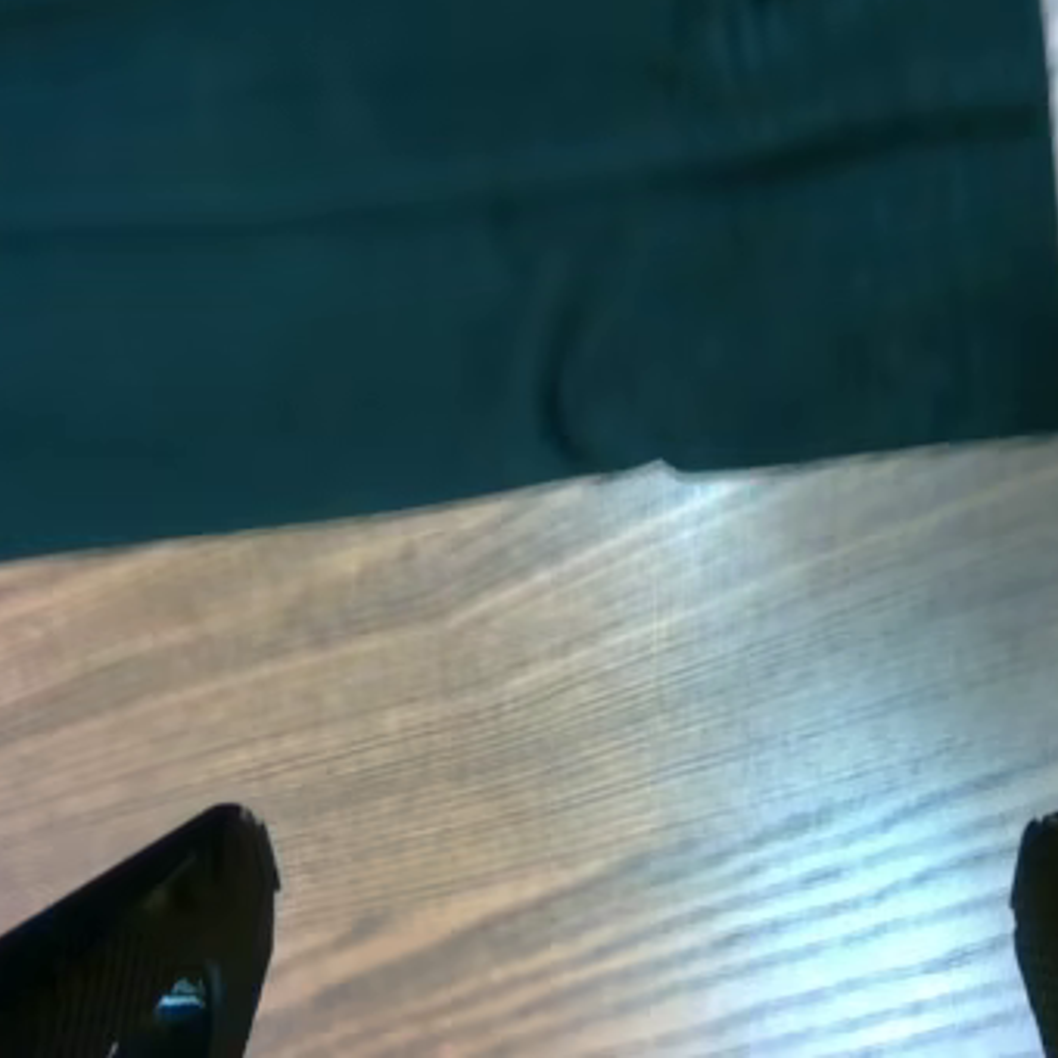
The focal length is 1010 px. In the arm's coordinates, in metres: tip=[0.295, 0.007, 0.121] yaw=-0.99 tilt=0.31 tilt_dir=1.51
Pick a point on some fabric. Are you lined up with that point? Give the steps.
Fabric: pixel (191, 234)
Spot straight below the gripper: (794, 511)
Offset right in the picture ~ -0.149 m
Offset up in the picture ~ 0.058 m
Picture right, in the arm's axes = (cos(yaw), sin(yaw)) = (cos(-0.99), sin(-0.99)) = (0.549, -0.836)
Picture up, in the arm's axes = (-sin(yaw), cos(yaw)) = (0.836, 0.549)
Move = offset right * picture right + offset up * picture up = -0.149 * (0.549, -0.836) + 0.058 * (0.836, 0.549) = (-0.033, 0.156) m
New position = tip + move = (0.295, 0.007) + (-0.033, 0.156) = (0.262, 0.163) m
Distance to move = sqrt((-0.033)**2 + 0.156**2) = 0.159 m
Lined up (within 0.02 m)? 0.159 >= 0.02, so no
